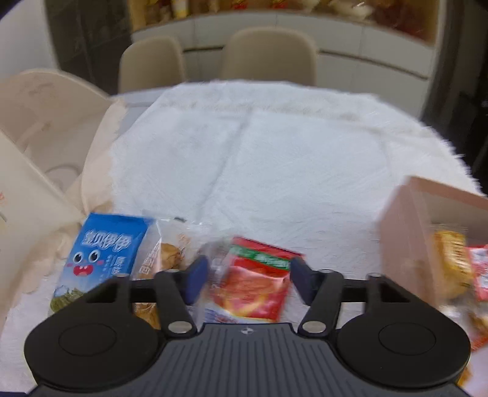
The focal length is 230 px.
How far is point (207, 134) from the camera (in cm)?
32.1
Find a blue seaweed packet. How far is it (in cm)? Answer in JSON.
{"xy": [107, 243], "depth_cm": 18.7}
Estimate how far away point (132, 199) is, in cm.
24.3
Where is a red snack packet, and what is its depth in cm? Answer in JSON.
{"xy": [251, 294], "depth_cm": 16.2}
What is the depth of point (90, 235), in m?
0.194
